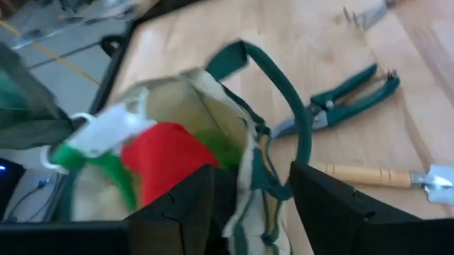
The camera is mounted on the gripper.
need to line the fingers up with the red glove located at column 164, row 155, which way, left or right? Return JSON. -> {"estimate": "left"}
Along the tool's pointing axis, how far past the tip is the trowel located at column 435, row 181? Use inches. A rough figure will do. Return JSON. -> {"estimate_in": 3}
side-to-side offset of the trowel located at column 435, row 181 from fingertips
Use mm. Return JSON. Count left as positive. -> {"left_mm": -173}
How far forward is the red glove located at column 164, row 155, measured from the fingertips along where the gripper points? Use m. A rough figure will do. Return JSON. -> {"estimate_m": 0.04}
